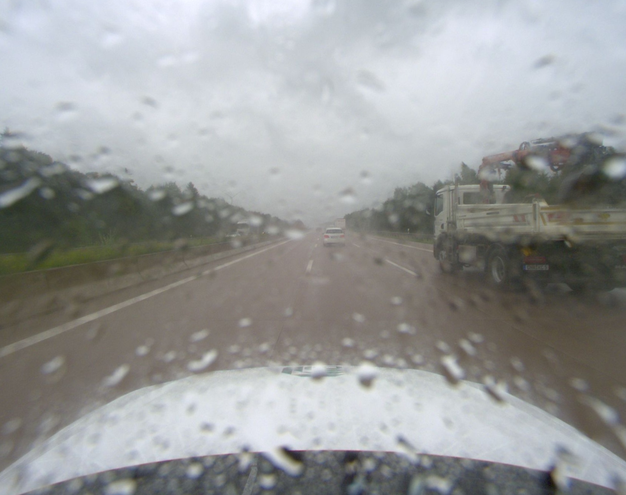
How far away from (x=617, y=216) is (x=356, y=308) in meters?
4.46

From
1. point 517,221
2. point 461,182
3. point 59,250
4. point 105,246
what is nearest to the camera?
point 517,221

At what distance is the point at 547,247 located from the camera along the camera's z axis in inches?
256

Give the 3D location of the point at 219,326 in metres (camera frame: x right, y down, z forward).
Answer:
(-1.47, 1.21, 5.87)

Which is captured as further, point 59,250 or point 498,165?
point 498,165

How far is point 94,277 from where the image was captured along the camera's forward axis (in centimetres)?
857

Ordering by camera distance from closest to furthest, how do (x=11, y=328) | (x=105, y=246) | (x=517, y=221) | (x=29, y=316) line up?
(x=11, y=328), (x=29, y=316), (x=517, y=221), (x=105, y=246)

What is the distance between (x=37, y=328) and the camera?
5771mm

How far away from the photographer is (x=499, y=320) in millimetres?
6034

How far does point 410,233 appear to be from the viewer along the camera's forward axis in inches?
1739

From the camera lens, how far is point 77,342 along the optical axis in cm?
514

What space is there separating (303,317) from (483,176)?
304 inches

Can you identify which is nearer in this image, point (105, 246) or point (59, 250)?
point (59, 250)

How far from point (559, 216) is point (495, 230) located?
2.89m

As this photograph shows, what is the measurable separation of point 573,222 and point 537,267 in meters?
1.01

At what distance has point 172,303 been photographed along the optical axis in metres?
7.78

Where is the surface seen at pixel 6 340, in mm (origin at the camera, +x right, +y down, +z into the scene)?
(-4590, 1360, 5550)

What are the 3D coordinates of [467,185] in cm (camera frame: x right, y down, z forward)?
(469, -187, 1116)

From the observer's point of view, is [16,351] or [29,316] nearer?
[16,351]

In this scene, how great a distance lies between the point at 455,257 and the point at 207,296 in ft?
21.7

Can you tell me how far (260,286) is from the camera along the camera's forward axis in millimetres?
9673

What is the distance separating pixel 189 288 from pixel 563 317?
8.04 meters

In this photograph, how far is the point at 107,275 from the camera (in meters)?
9.28
